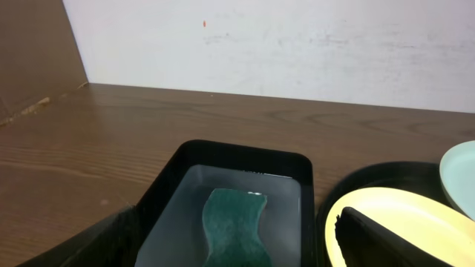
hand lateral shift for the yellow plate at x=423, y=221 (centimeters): 22.0 to the right
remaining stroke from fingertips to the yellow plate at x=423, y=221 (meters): 0.139
